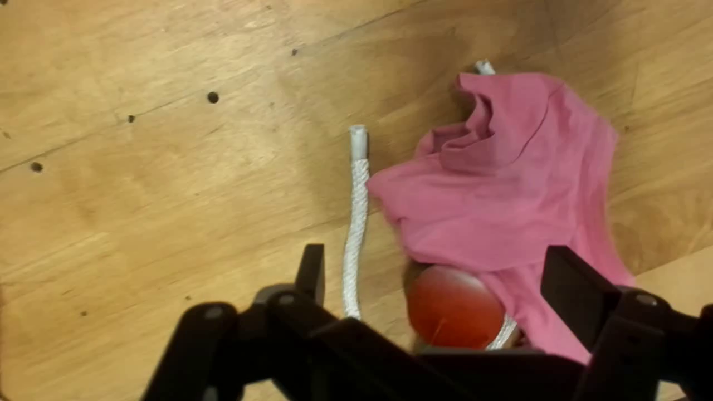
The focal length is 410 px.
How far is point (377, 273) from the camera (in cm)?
38.0
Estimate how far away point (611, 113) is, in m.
0.365
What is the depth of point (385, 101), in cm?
35.4
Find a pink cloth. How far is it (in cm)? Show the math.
Location: (496, 195)
Edge pixels: (475, 275), (592, 110)
Apparent span = sqrt((592 - 475)**2 + (275 - 110)**2) = 202 px
Physical span ~ 16.5 cm
Depth = focal length * physical span / apparent span = 410 * 16.5 / 202 = 33.5 cm
